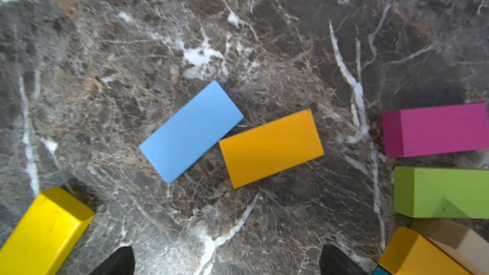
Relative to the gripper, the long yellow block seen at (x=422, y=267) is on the right.
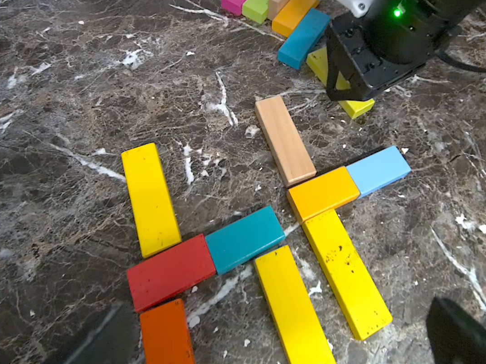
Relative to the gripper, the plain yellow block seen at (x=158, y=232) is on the left.
